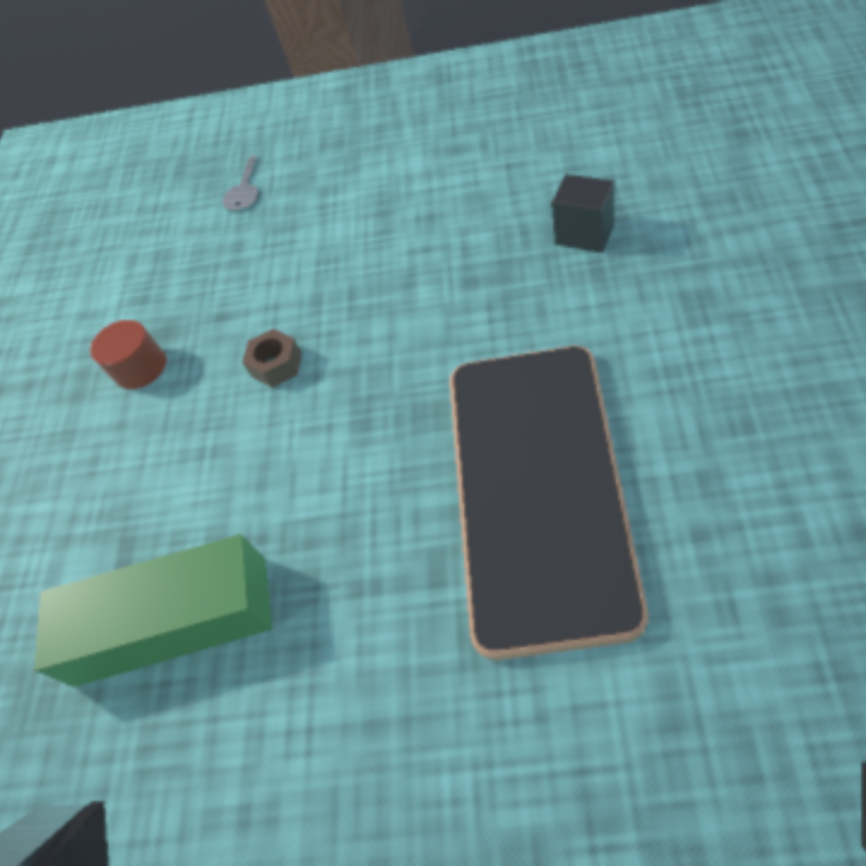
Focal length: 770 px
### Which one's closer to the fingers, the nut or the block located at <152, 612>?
the block

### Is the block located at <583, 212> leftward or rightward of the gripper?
right

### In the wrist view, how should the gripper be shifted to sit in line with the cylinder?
0.180 m left, 0.078 m up

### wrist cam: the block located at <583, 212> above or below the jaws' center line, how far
0.152 m up

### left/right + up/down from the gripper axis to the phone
0.029 m right, 0.008 m up

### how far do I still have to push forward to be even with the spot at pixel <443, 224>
0.356 m

